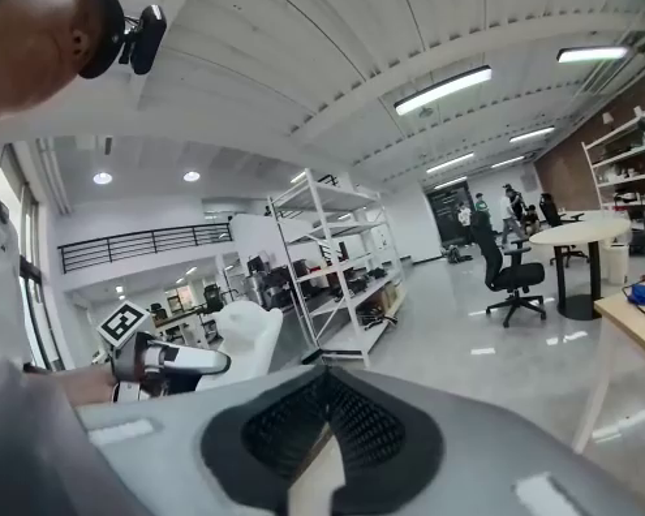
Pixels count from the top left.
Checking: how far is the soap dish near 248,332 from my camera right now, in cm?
It's about 21.5 cm away.
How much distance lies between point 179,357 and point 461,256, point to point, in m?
Just about 5.320 m.
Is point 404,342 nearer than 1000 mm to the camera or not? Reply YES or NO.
NO
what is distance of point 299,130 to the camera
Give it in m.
The depth is 2.274 m.
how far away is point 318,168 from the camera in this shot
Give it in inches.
Somewhere near 118.8 in.
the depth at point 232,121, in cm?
Approximately 171.1 cm.
